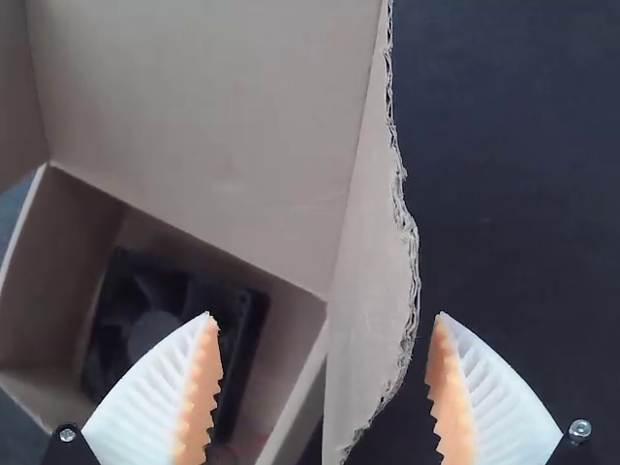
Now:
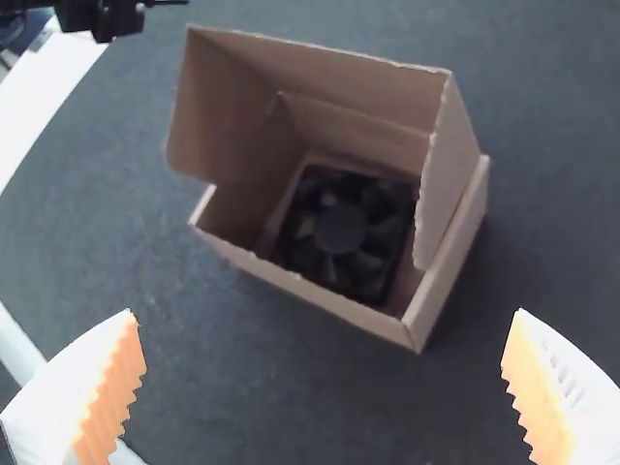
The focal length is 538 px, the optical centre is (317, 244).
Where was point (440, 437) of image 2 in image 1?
out of view
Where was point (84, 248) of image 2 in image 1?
out of view
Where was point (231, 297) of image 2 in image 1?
hidden
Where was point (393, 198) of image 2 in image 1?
[227, 307]
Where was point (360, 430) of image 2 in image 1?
out of view
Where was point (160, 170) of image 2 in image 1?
out of view
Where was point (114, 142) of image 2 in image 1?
out of view
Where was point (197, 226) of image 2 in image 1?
out of view
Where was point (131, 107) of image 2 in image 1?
out of view
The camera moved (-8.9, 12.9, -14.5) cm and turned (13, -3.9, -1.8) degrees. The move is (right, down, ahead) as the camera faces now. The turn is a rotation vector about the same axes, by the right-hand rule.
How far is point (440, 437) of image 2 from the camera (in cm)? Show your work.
Match in image 1: out of view, so can't triangulate
Depth by eye ≈ 35.5 cm
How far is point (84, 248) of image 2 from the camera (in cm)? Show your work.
Match in image 1: out of view, so can't triangulate
Depth by eye ≈ 50.8 cm
